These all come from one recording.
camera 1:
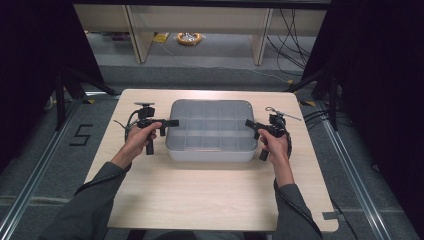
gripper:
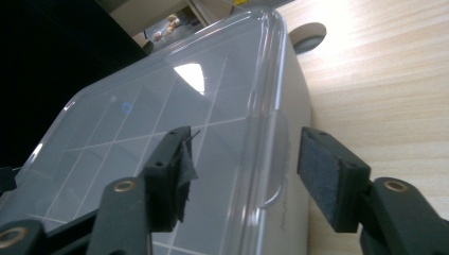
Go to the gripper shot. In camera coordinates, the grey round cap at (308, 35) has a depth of 266 mm.
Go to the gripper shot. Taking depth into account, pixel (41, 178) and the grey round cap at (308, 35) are 366 mm apart.
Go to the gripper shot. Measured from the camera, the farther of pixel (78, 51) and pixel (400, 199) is pixel (78, 51).
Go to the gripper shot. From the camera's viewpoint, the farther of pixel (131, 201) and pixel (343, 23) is pixel (343, 23).
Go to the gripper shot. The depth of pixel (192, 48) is 231 mm.
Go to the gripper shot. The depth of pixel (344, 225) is 76 mm.
